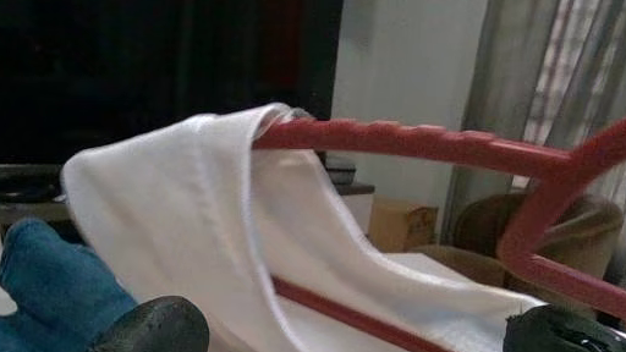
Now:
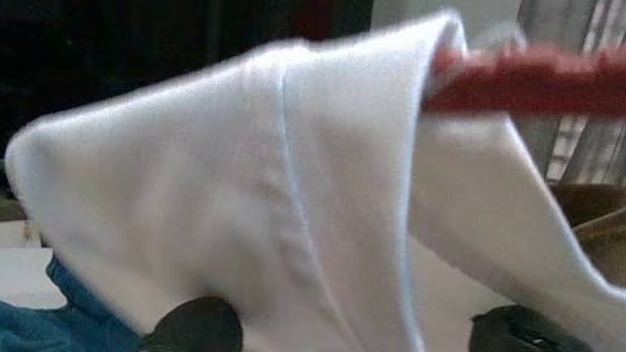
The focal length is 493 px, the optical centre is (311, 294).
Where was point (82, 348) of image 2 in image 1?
out of view
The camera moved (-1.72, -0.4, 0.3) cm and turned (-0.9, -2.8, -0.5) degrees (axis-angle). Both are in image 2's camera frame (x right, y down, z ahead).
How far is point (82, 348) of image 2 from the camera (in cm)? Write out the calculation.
Match in image 1: out of view, so can't triangulate
Depth ~ 33.7 cm
